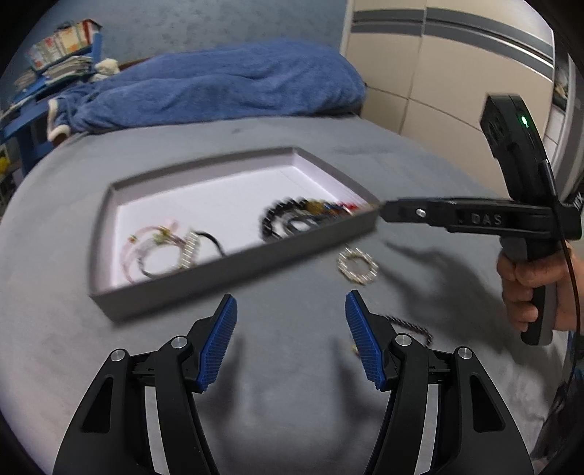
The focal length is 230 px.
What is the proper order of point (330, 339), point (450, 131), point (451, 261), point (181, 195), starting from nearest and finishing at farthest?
point (330, 339), point (451, 261), point (181, 195), point (450, 131)

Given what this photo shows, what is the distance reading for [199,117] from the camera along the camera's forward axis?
0.683 metres

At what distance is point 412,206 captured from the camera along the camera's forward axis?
0.493ft

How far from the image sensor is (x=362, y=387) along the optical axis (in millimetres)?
120

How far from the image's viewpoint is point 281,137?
0.503m

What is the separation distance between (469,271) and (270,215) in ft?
0.828

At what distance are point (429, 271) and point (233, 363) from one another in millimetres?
208

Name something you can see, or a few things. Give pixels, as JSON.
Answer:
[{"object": "bracelet", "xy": [357, 265]}, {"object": "chain", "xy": [410, 327]}]

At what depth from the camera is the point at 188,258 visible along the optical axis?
18.5cm

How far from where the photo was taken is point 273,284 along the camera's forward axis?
7.06 inches

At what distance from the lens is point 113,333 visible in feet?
0.392

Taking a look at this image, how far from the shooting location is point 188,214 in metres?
0.234

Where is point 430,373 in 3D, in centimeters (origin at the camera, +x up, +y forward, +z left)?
(-4.9, 6.1, -5.1)

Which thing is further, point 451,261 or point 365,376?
point 451,261

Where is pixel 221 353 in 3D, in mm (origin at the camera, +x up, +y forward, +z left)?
(-47, 83, 30)

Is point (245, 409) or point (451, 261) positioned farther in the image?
point (451, 261)

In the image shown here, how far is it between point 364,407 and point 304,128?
0.665 metres

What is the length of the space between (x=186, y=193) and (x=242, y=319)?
0.194 m
